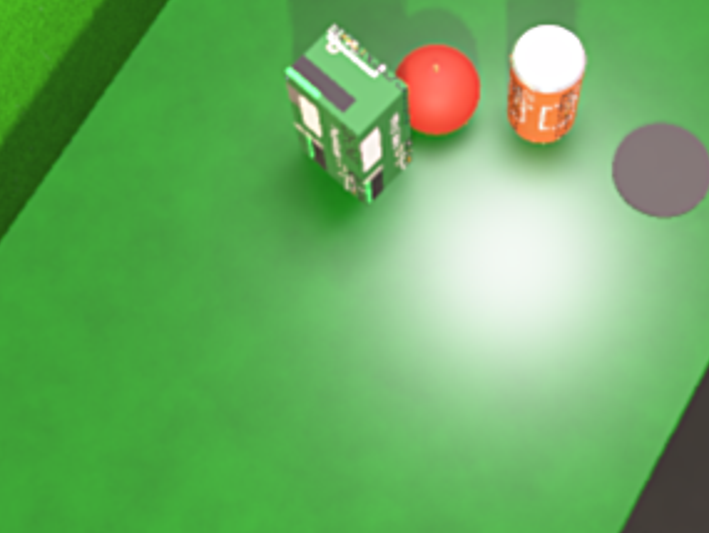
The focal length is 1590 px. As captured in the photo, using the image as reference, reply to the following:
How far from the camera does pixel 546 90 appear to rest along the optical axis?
1399mm

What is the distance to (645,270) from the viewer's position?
1.466 m

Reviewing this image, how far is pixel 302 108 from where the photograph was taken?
1.407m

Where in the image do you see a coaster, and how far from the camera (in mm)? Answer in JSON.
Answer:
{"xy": [662, 170], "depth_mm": 1492}

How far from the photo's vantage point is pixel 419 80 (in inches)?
57.35

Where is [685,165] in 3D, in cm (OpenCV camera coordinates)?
(31.3, -9.5, 149.2)

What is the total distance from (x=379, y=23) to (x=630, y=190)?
0.978ft

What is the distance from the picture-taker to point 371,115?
1345 mm

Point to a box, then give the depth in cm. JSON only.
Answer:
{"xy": [352, 115], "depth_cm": 134.6}

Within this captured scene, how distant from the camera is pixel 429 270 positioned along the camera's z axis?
147.7cm

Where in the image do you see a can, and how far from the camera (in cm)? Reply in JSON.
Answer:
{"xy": [546, 83], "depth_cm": 139.8}

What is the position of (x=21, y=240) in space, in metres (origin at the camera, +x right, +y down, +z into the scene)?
(-0.312, -0.025, 1.508)

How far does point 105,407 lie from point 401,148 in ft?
1.170

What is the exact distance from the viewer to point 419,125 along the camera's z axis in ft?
4.852

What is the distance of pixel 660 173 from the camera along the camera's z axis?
1.491 m

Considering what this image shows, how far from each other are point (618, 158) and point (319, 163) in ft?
0.930
